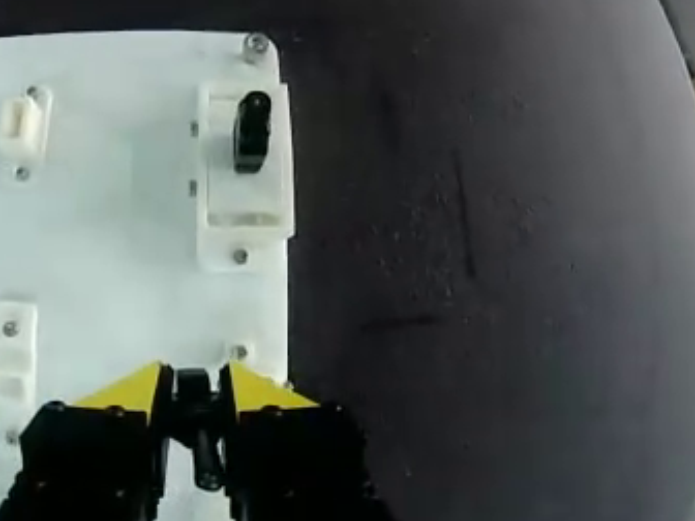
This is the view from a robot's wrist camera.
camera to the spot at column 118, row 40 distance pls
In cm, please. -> 13
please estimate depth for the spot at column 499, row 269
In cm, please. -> 19
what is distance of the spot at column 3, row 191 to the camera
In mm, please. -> 116
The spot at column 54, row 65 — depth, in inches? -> 5
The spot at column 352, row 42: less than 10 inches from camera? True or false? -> True
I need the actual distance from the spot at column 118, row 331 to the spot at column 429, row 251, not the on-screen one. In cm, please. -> 12
